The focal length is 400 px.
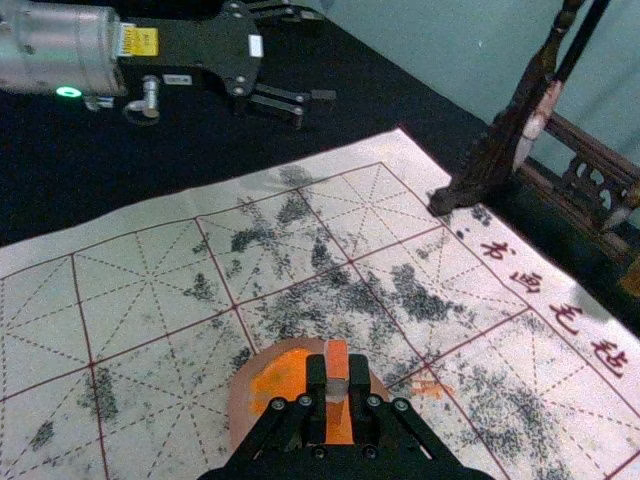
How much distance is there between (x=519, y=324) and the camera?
28.2cm

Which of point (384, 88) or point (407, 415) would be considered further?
point (384, 88)

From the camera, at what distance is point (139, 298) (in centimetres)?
28.6

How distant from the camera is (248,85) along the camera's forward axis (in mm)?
262

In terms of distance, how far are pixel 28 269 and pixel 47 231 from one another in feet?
0.13

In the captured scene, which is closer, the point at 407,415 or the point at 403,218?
the point at 407,415

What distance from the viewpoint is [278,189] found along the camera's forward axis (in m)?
0.37

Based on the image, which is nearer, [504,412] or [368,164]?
[504,412]

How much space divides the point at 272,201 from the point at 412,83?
0.947 ft

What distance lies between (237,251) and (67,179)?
0.18 meters

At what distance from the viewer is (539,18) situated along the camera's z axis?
0.37 metres

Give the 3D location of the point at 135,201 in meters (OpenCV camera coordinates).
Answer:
(-0.162, -0.035, 0.350)

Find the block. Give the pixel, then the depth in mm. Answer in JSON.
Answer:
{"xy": [336, 362], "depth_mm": 149}

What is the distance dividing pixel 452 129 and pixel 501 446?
33.7 cm

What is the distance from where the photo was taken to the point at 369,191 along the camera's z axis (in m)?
0.38

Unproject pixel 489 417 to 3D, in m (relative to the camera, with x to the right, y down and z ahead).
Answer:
(0.105, 0.109, 0.239)

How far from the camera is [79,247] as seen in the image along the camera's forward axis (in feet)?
1.02

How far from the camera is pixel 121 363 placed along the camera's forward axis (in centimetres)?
25.3
